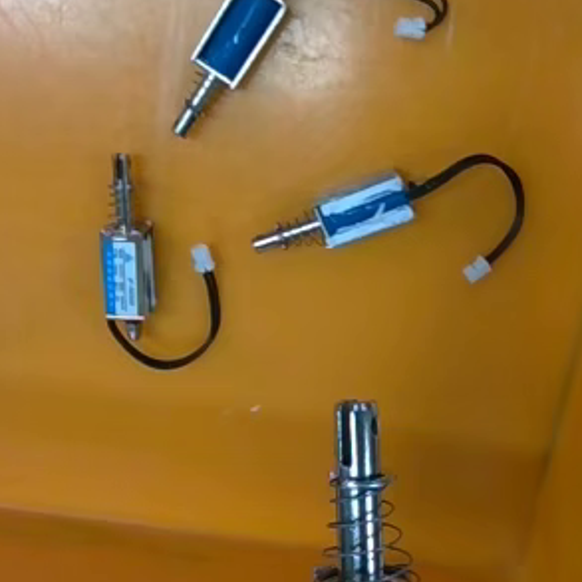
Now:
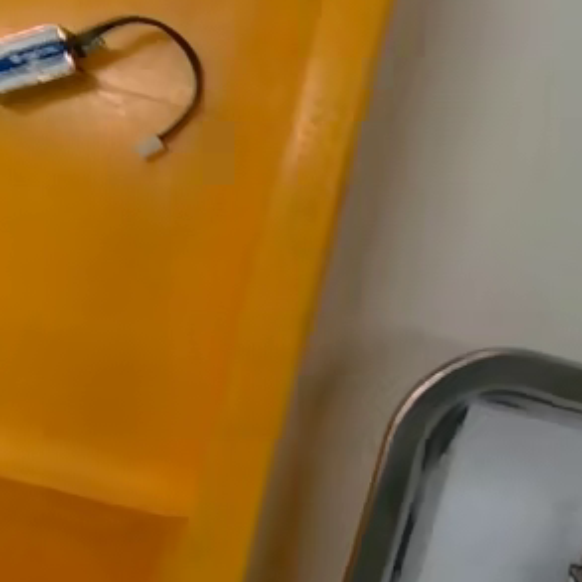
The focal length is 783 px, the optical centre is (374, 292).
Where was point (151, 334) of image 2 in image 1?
[478, 430]
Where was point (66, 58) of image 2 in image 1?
[407, 208]
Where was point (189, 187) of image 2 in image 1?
[512, 301]
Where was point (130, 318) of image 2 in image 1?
[458, 419]
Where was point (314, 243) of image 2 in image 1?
out of view
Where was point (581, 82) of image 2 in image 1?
out of view
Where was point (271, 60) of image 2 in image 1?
out of view
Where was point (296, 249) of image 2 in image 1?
out of view
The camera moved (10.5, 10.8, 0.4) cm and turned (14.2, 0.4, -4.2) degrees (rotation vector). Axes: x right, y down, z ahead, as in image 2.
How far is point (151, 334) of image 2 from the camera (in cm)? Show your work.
Same point in image 1: (478, 430)
Lens distortion: small
Without the rotation = (478, 430) rotated by (-14.2, -0.4, 4.2) degrees = (462, 651)
Parallax in y = 651 - 334 = 317 px
Pixels from centre = 651 - 292 = 359 px
Depth = (focal length · move down - pixels from centre · move ahead) / parallax = (783 · 10.8 - 359 · 0.4) / 317 = (8456.4 - 143.6) / 317 = 8312.8 / 317 = 26.2 cm
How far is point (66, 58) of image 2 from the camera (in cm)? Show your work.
Same point in image 1: (407, 208)
Lens distortion: small
Without the rotation = (407, 208) rotated by (-14.2, -0.4, 4.2) degrees = (401, 405)
Parallax in y = 405 - 58 = 347 px
Pixels from centre = 405 - 292 = 113 px
Depth = (focal length · move down - pixels from centre · move ahead) / parallax = (783 · 10.8 - 113 · 0.4) / 347 = (8456.4 - 45.2) / 347 = 8411.2 / 347 = 24.2 cm
